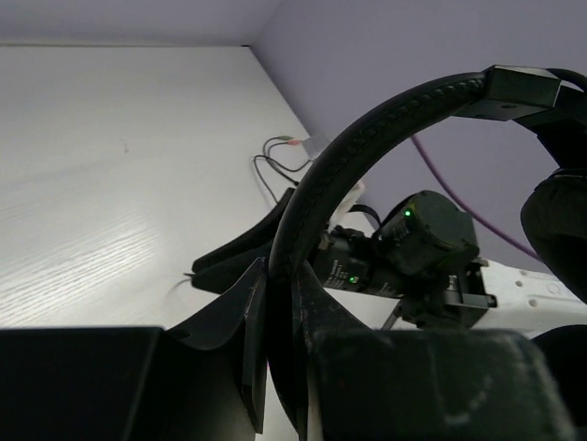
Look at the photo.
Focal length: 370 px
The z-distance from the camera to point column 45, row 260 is forty-two centimetres.
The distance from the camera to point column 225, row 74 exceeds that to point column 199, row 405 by seventy-four centimetres.
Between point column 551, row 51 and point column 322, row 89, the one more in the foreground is point column 551, row 51.
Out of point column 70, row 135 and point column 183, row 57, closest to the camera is point column 70, row 135.
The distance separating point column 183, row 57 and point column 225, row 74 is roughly ten centimetres.
